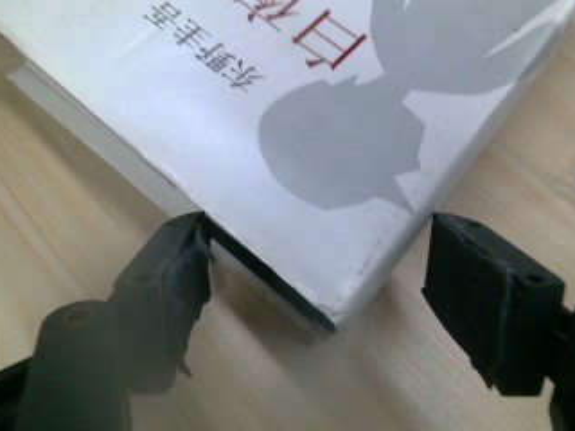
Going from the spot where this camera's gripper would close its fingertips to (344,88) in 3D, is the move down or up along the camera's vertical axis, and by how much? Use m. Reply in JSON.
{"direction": "up", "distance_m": 0.041}

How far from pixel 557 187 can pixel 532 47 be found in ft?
0.183

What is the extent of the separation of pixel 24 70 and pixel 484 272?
0.173m

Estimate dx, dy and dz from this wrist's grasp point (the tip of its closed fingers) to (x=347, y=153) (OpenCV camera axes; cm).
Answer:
(0.7, -2.2, -1.5)

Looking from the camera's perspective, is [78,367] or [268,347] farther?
[268,347]

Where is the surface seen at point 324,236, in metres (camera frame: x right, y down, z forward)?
(0.008, 0.005, 0.090)

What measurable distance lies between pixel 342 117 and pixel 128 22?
0.233 feet

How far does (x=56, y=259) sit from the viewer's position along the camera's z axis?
123 millimetres

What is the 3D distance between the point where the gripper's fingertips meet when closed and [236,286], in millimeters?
30

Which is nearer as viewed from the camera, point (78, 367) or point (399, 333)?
point (78, 367)

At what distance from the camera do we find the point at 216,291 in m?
0.121

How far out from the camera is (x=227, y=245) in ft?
0.356

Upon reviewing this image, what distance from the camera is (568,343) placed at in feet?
0.206

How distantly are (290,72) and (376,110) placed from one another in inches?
1.05

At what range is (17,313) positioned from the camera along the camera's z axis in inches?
4.55

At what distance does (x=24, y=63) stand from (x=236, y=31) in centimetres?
9.5

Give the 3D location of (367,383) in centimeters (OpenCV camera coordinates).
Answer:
(2.3, 4.9, 11.4)

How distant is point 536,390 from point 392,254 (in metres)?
0.037

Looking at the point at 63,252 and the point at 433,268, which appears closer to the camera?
the point at 433,268

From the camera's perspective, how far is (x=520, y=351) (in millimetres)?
67

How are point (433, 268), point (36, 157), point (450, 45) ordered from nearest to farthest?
point (433, 268), point (450, 45), point (36, 157)

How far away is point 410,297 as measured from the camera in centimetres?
12.4

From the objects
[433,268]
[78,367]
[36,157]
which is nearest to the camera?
[78,367]

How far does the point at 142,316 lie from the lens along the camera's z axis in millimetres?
66

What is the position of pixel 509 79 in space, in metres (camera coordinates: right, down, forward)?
(0.061, -0.038, 0.108)

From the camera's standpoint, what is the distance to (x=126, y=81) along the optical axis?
10.7cm

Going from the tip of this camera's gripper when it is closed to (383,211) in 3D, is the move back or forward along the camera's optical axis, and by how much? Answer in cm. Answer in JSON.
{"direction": "back", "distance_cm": 2.0}
